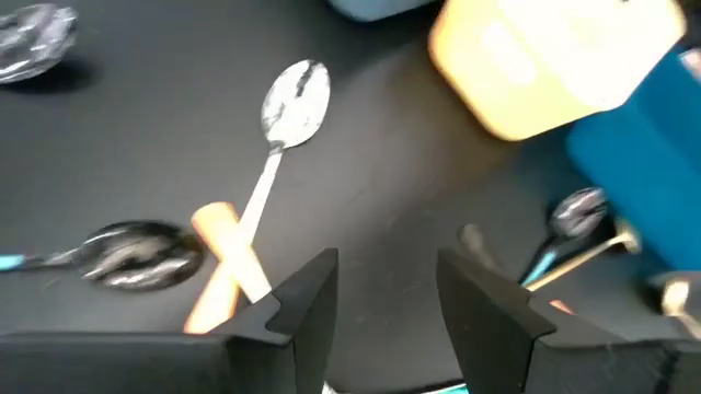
Prompt: Give me the depth of the teal handle at x=10, y=263. I need it in centimetres.
Response: around 15.8 centimeters

Prompt: Could you estimate how far the orange handle at x=221, y=292 is from the camera, in centimetres?
Response: around 18.5 centimeters

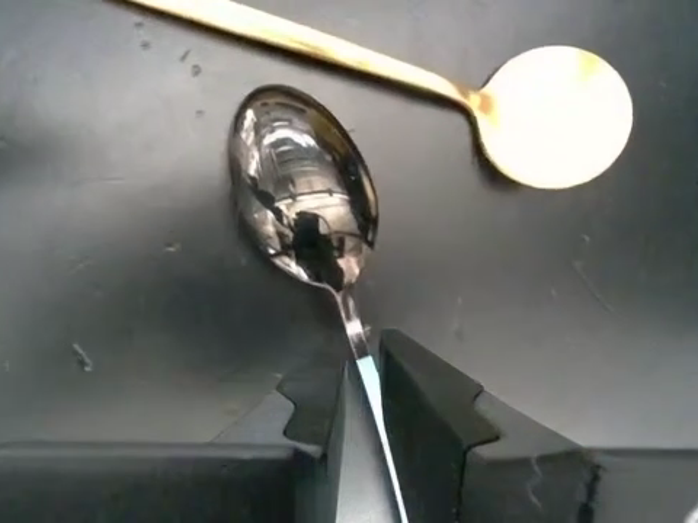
Prompt: Give me the depth of the gold spoon at x=541, y=112. I need it in centimetres.
Response: around 13.9 centimeters

Prompt: Could you estimate how far the point at x=377, y=147 is from the camera, in centimetres?
Response: around 13.2 centimeters

